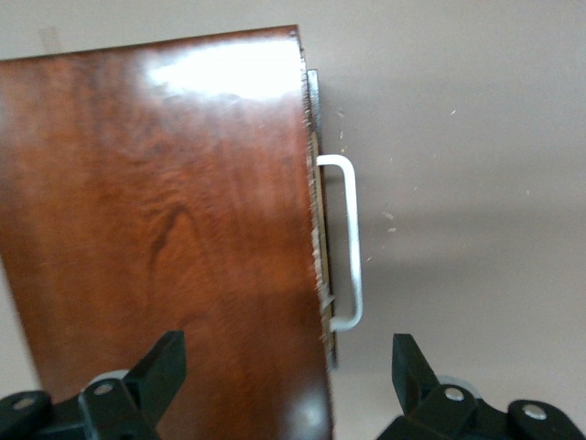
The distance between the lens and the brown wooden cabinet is 26.5 cm.
